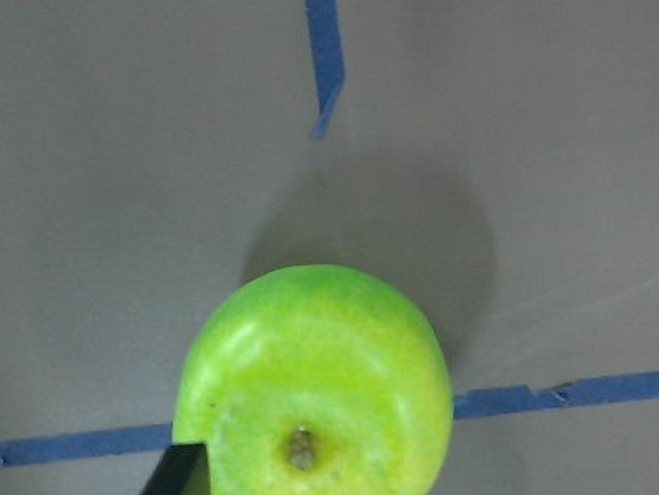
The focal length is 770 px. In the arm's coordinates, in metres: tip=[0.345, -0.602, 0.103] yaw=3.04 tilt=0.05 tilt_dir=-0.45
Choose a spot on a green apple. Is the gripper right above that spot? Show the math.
Green apple: at (317, 395)
Going straight down, the gripper lands at: (431, 364)
Offset right in the picture ≈ -0.031 m
Offset up in the picture ≈ -0.004 m
Picture right, in the arm's axes = (cos(yaw), sin(yaw)) = (cos(3.04), sin(3.04)) = (-0.995, 0.101)
Picture up, in the arm's axes = (-sin(yaw), cos(yaw)) = (-0.101, -0.995)
Move = offset right * picture right + offset up * picture up = -0.031 * (-0.995, 0.101) + (-0.004) * (-0.101, -0.995) = (0.031, 0.001) m
Goal = tip + move = (0.345, -0.602) + (0.031, 0.001) = (0.376, -0.601) m
Length of the move = sqrt(0.031^2 + 0.001^2) = 0.031 m
Lined up (within 0.02 m)? 0.031 >= 0.02, so no
